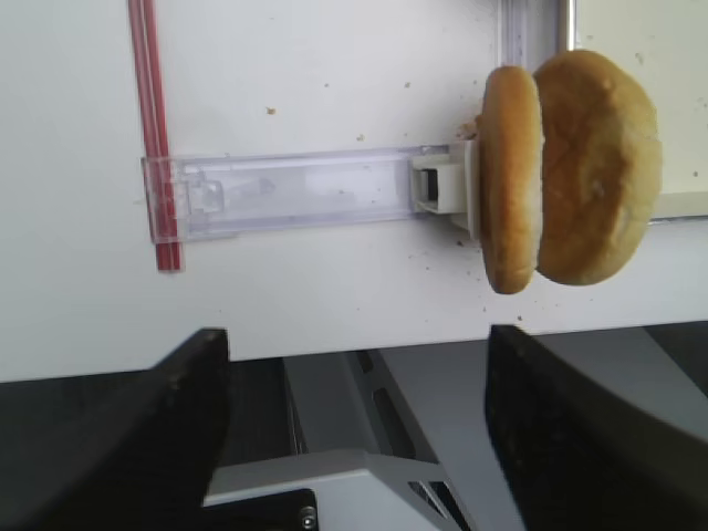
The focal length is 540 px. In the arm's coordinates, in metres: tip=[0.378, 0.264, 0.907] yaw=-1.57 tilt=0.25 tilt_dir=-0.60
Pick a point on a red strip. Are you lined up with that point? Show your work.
Red strip: pixel (153, 121)
Going straight down, the gripper lands at: (312, 246)
Offset right in the image ≈ -0.070 m
Offset up in the image ≈ 0.060 m
Image right, in the arm's axes = (cos(yaw), sin(yaw)) = (cos(-1.57), sin(-1.57)) = (0.001, -1.000)
Image up, in the arm's axes = (-sin(yaw), cos(yaw)) = (1.000, 0.001)
Move = offset right × image right + offset up × image up = -0.070 × (0.001, -1.000) + 0.060 × (1.000, 0.001) = (0.060, 0.070) m
New position = tip + move = (0.378, 0.264) + (0.060, 0.070) = (0.438, 0.334) m
Length of the move = √(0.060² + 0.070²) = 0.092 m
Lined up (within 0.02 m)? 0.092 ≥ 0.02, so no
